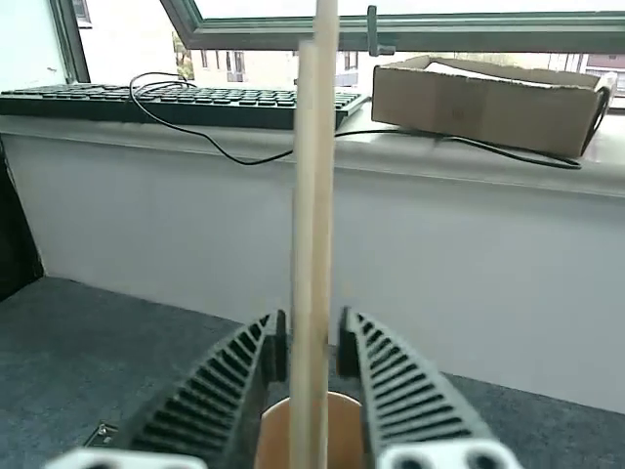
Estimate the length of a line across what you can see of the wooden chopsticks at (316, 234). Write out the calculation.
Physical size ≈ 1.0 cm
Opposite edges: (294, 234), (331, 234)
Apparent size = 331 - 294 = 37 px
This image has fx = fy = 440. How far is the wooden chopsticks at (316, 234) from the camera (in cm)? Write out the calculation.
Distance from the camera = focal length · physical size / apparent size = 440 · 1.0 / 37 = 11.9 cm
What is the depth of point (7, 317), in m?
0.648
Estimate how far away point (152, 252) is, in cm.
63.6
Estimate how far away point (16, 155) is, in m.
0.663
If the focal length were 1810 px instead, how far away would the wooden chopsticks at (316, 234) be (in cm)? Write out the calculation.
Distance from the camera = focal length · physical size / apparent size = 1810 · 1.0 / 37 = 48.9 cm
